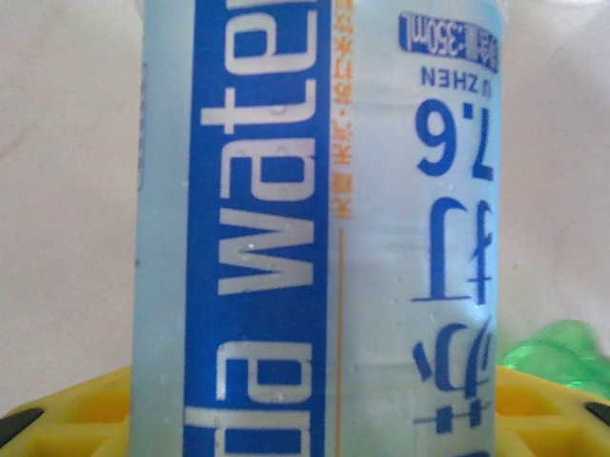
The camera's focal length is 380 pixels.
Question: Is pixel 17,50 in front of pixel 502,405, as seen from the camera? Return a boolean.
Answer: False

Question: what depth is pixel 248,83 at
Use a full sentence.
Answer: The distance from the camera to pixel 248,83 comes out to 42 millimeters.

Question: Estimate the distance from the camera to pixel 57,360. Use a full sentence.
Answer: As far as I can tell, pixel 57,360 is 138 millimeters from the camera.

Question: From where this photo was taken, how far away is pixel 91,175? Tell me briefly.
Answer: The image puts pixel 91,175 at a depth of 156 millimeters.

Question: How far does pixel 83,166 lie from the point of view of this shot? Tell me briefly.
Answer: The z-distance from the camera to pixel 83,166 is 156 millimeters.

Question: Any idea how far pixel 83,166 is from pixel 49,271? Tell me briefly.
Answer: distance from pixel 83,166 to pixel 49,271 is roughly 45 millimeters

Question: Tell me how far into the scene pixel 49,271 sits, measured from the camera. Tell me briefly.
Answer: Measured from the camera, pixel 49,271 is 144 millimeters away.

